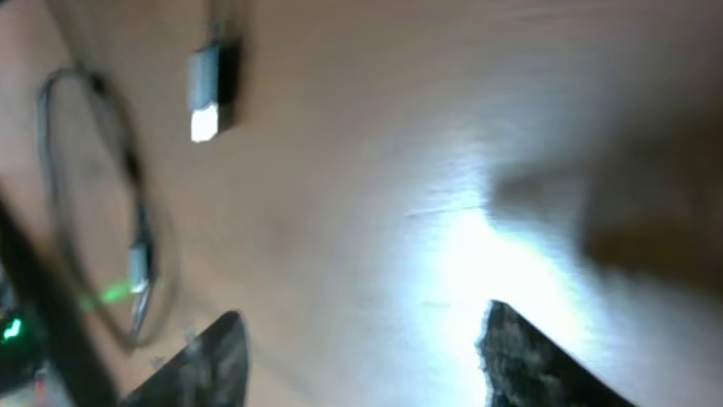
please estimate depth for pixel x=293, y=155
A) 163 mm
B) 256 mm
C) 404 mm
A
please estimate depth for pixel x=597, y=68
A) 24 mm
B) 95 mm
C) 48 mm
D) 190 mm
B
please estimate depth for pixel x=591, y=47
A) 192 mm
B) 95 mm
B
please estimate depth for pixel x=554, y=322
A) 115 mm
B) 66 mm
A
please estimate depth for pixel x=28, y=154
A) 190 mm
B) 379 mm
B
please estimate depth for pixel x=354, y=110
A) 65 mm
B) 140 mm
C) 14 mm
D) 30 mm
B
